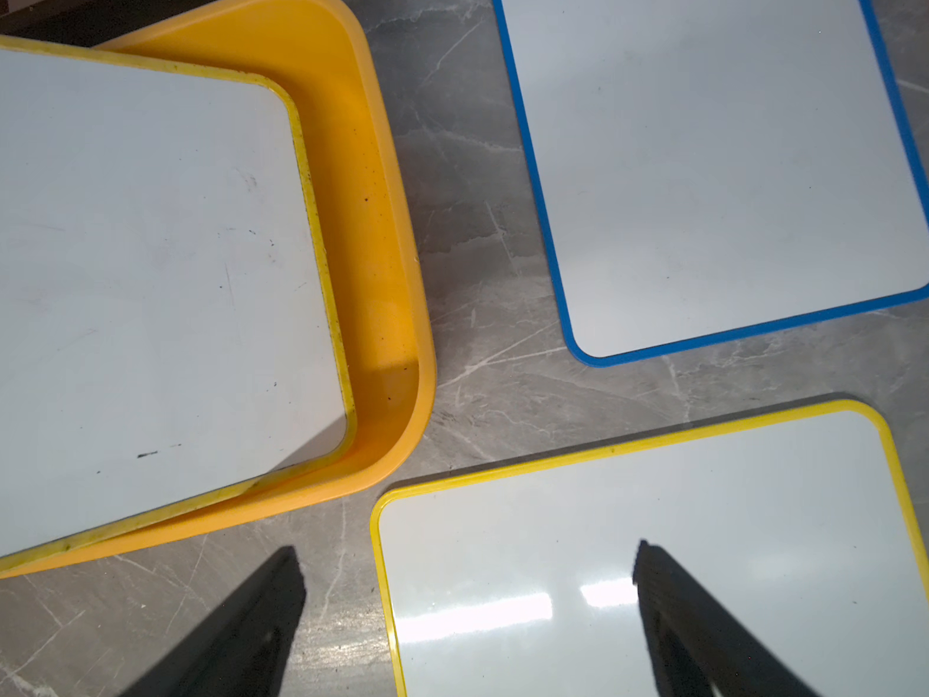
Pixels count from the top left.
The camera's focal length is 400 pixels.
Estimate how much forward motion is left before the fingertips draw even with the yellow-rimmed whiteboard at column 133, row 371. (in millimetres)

81

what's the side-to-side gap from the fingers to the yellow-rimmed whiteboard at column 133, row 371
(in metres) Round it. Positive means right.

-0.14

